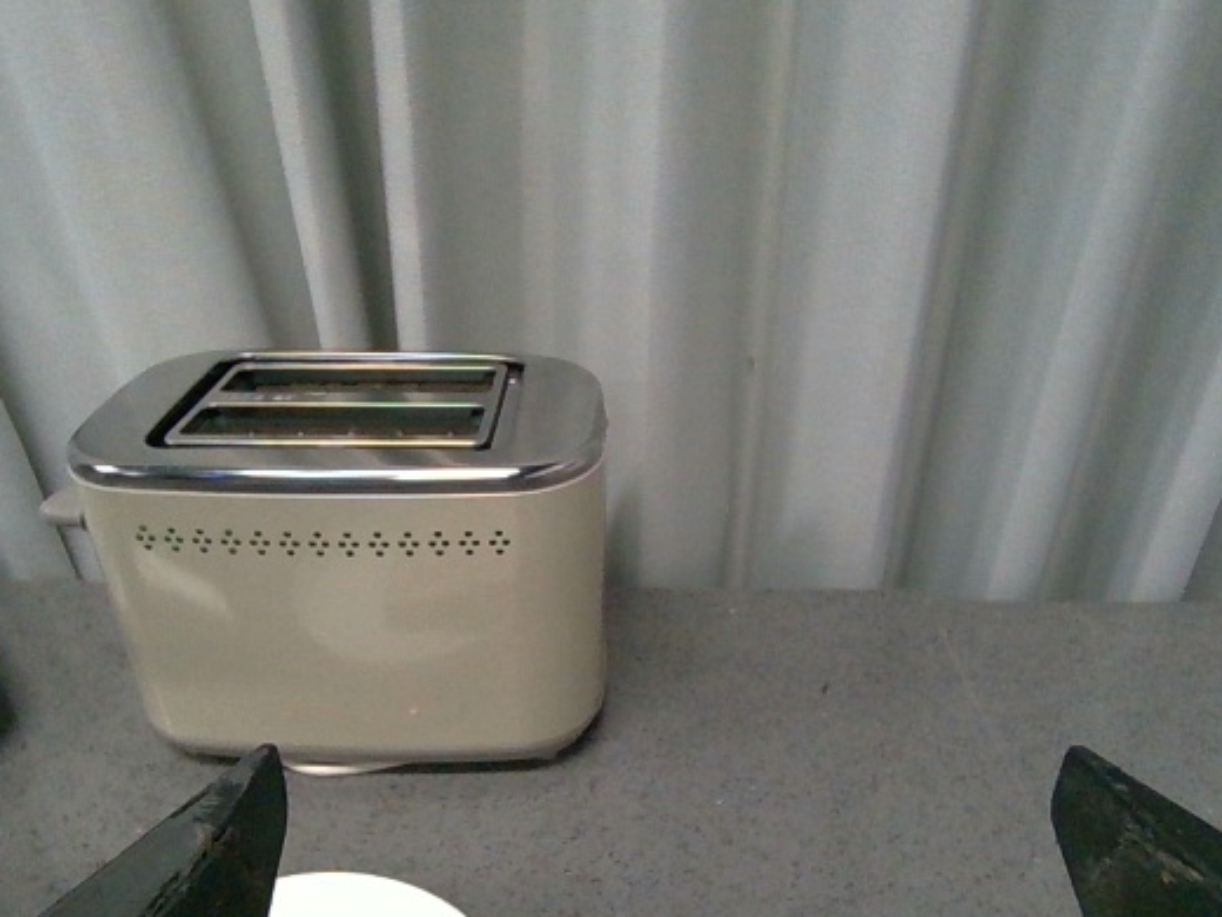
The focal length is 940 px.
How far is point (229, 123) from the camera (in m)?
0.535
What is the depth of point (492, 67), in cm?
53.6
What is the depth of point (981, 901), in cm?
42.4
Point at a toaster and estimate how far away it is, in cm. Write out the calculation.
Location: (351, 544)
Opposite edges: (99, 560), (602, 560)
Apparent span = 602 − 99 = 503 px
Physical span ≈ 23.5 cm
Depth = focal length × physical span / apparent span = 940 × 23.5 / 503 = 43.9 cm
